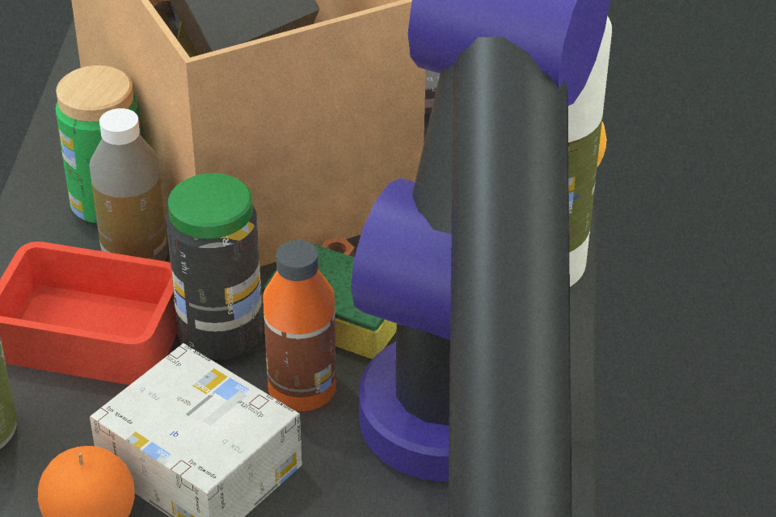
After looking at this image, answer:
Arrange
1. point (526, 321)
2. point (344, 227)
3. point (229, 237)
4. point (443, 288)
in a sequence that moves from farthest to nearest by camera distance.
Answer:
point (344, 227), point (229, 237), point (443, 288), point (526, 321)

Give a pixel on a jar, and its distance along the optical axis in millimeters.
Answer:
(215, 265), 1270 millimeters

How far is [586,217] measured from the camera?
1.373 metres

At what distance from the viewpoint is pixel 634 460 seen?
2.261 meters

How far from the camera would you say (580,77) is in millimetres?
1156

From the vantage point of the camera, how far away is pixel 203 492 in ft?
3.843

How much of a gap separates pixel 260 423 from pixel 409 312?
140 mm

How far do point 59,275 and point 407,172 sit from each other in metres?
0.298

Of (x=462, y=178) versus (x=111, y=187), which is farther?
(x=111, y=187)

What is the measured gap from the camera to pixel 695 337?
2.435 meters

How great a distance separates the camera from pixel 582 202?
4.441 feet

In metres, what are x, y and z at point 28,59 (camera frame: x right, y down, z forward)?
(-0.612, -0.339, 2.933)

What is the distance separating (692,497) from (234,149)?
3.576 ft

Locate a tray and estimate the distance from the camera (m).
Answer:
[86, 312], 1.379 m

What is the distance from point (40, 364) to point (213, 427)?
0.625ft

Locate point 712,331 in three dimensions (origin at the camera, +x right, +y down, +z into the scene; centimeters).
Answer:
(46.1, 10.4, 244.4)

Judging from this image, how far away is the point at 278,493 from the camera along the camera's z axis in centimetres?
124.2

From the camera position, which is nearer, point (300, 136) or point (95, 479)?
point (95, 479)

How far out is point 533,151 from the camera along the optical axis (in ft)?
3.559
